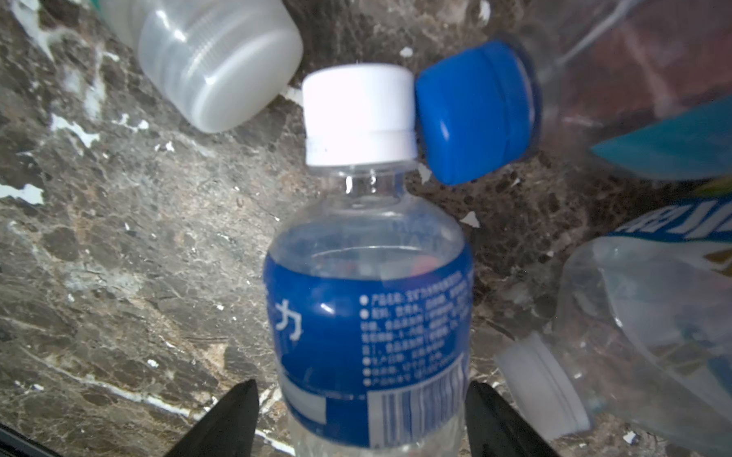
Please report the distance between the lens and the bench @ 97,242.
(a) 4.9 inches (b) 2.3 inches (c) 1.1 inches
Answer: a
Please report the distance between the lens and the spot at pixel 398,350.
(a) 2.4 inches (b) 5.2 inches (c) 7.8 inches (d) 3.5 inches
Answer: a
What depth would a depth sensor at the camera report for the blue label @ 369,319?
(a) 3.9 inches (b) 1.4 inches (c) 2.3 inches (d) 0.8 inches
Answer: c
